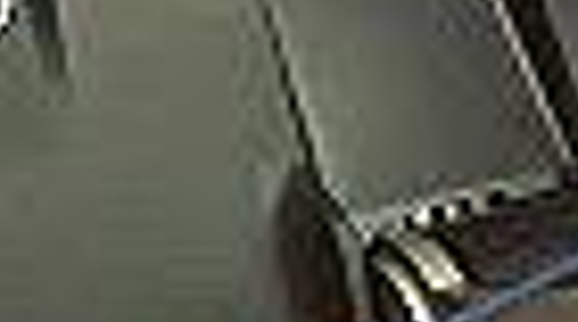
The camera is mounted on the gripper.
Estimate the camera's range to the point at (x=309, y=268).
424 millimeters
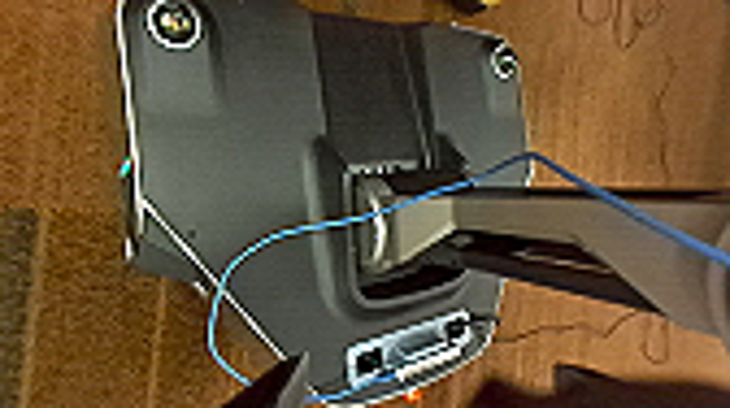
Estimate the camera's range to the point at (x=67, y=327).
632 millimeters
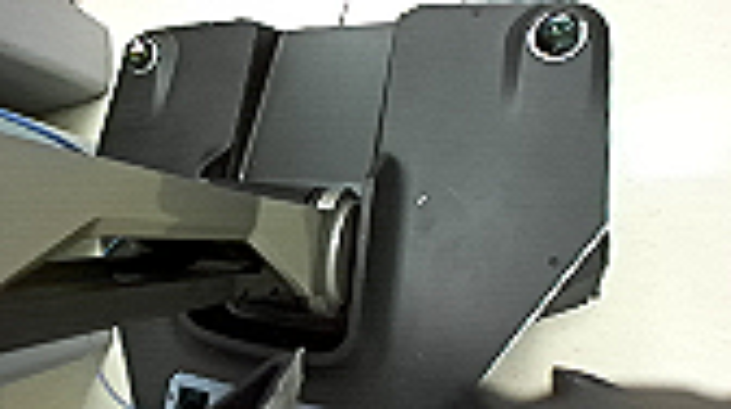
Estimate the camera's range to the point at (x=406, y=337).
398 millimeters
